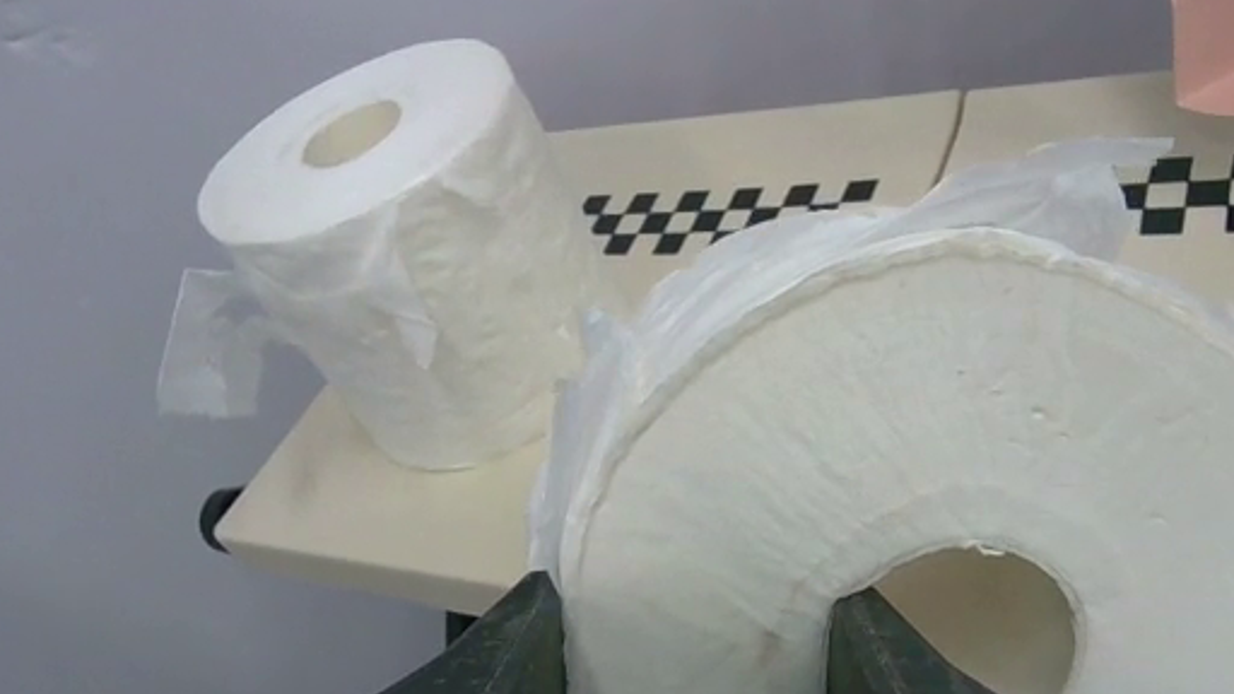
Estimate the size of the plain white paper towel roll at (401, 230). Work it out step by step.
True size ≈ 14.1 cm
Edge pixels: (323, 85), (516, 443)
Apparent size = sqrt((516 - 323)^2 + (443 - 85)^2) = 407 px
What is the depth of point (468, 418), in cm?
34.9
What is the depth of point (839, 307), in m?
0.128
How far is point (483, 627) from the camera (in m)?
0.117
